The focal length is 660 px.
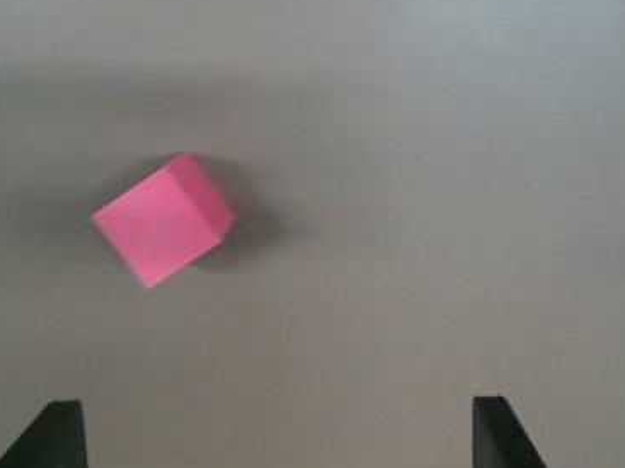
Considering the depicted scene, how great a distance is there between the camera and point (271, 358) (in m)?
0.51

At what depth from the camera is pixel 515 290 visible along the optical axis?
1.577 feet

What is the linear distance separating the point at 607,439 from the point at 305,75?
0.36 m

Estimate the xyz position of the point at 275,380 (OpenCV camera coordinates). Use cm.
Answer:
(-2.8, 11.0, 51.4)

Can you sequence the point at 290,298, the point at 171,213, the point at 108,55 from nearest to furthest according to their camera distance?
the point at 171,213 → the point at 108,55 → the point at 290,298

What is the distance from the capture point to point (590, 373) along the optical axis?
49.7 centimetres

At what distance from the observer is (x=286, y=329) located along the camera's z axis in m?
0.50

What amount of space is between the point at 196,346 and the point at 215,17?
0.24 m

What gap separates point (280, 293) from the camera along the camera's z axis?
0.49m

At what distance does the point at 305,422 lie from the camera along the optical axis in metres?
0.52

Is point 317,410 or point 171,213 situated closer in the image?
point 171,213

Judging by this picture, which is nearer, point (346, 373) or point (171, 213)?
point (171, 213)

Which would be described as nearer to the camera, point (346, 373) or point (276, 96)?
point (276, 96)

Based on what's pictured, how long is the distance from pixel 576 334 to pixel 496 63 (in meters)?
0.21

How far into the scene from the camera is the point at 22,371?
0.52 metres

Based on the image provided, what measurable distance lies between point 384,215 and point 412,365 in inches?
4.67

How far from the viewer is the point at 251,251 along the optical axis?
19.05 inches

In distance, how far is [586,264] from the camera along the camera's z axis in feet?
1.55

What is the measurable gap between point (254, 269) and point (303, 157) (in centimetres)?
9.2

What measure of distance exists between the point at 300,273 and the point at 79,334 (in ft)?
0.58

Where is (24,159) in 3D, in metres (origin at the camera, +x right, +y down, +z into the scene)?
(-0.206, -0.054, 0.472)

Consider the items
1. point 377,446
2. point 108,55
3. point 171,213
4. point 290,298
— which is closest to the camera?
point 171,213

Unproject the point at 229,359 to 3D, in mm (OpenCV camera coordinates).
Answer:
(-63, 94, 511)
